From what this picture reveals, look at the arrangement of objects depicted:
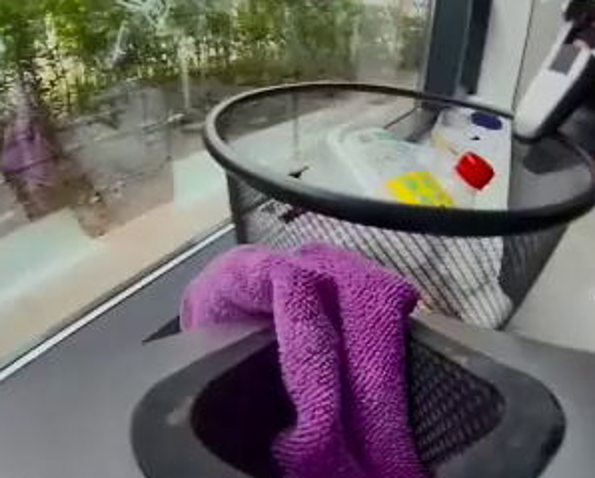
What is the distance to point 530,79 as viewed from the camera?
3.964ft

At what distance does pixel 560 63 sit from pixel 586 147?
0.07 meters

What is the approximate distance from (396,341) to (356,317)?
0.048ft

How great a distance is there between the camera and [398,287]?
0.307 ft

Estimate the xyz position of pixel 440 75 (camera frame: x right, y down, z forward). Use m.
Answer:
(0.476, -0.538, 0.835)

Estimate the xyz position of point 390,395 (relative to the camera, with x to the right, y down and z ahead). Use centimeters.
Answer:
(2.7, 5.0, 9.0)

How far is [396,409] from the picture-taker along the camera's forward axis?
90mm

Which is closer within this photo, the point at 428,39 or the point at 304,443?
the point at 304,443

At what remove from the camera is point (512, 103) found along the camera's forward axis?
1339 mm

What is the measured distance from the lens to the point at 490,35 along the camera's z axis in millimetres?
1197

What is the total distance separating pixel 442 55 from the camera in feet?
2.60

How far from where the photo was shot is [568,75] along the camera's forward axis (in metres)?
0.13

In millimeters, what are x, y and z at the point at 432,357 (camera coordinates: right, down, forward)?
(38, 36, 84)

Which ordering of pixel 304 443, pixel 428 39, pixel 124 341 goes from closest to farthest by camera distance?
pixel 304 443
pixel 124 341
pixel 428 39

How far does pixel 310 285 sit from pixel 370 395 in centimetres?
3.9

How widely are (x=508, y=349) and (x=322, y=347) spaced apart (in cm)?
5.4

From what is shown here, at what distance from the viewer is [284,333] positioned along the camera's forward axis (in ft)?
0.30

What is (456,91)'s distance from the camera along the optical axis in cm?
84.4

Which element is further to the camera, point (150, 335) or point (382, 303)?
point (150, 335)

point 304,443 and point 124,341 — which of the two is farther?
point 124,341

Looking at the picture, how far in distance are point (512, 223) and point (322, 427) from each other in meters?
0.10

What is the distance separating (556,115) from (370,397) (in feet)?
0.66

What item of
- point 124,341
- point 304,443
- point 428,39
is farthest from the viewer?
point 428,39
